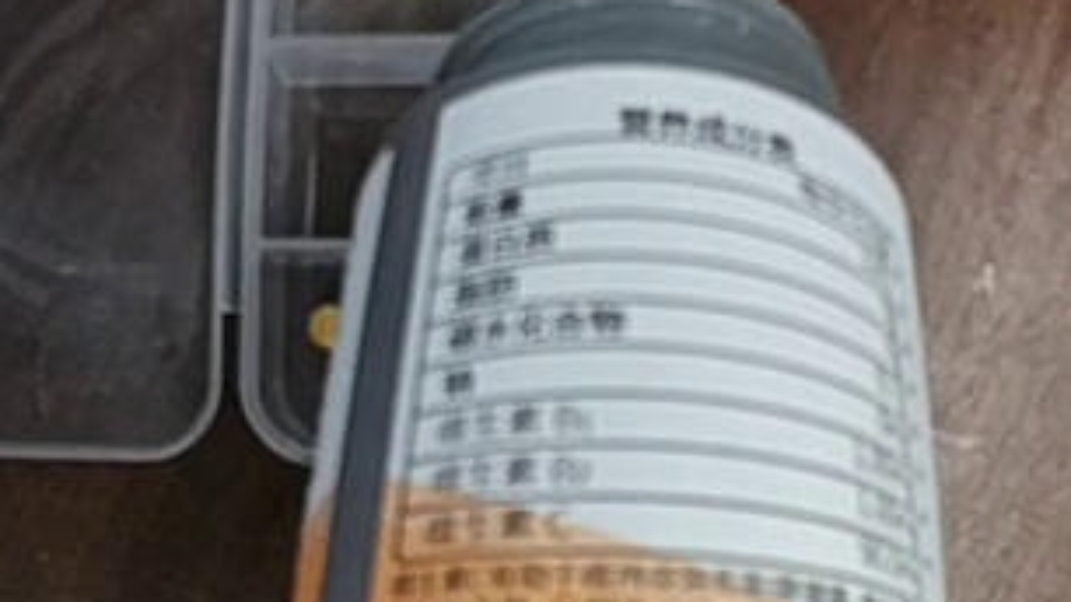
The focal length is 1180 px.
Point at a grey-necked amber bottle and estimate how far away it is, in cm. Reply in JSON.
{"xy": [624, 523], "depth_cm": 7.0}
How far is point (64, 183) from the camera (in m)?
0.15
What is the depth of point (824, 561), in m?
0.07
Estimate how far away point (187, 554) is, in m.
0.15
